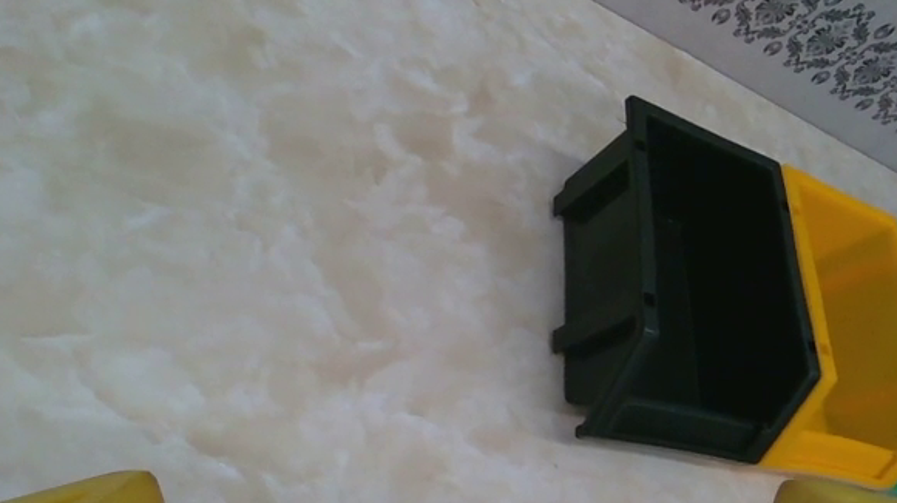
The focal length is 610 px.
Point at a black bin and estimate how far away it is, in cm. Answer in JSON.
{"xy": [686, 343], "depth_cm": 39.1}
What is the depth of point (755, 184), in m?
0.378
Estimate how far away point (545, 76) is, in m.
0.430
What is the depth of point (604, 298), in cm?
32.0
